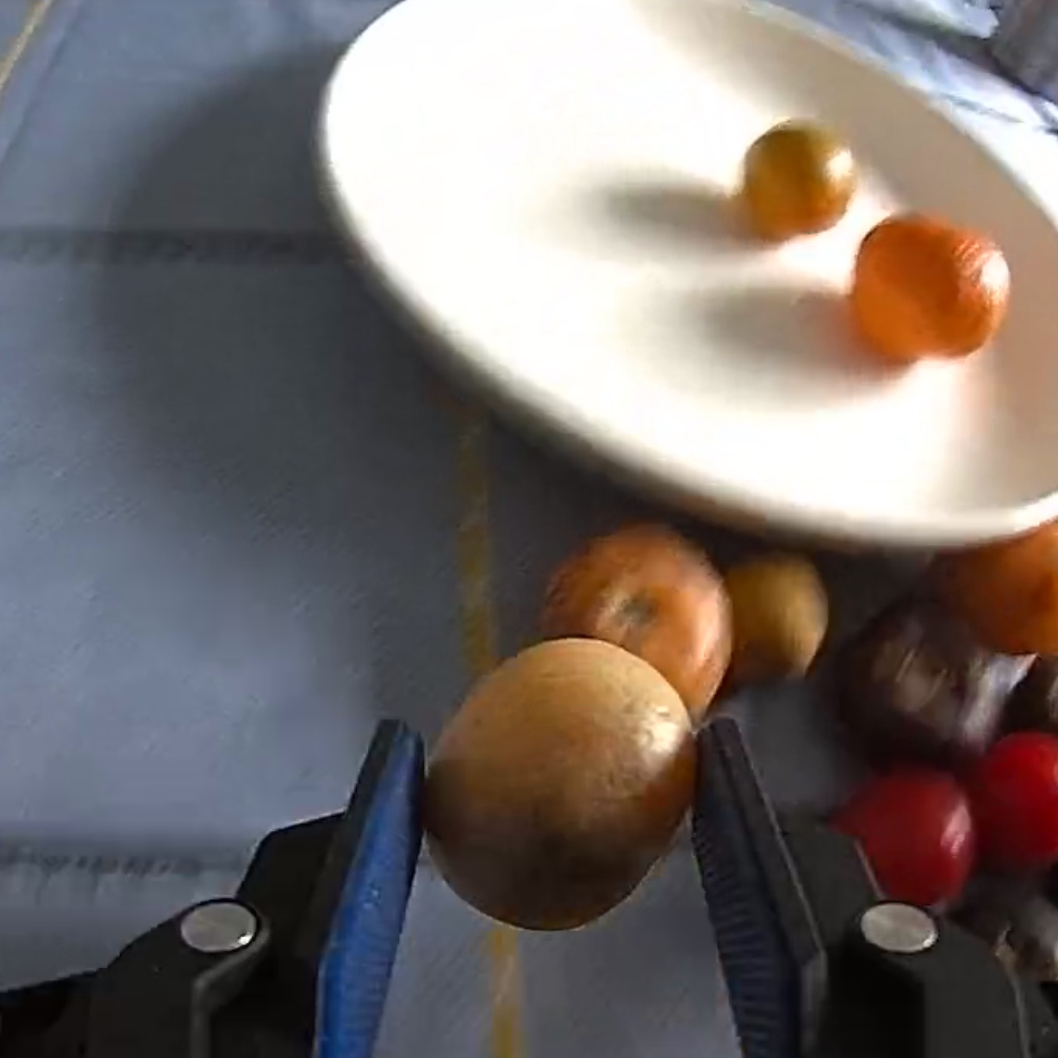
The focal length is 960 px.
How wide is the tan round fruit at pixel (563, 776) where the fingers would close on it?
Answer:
3.1 cm
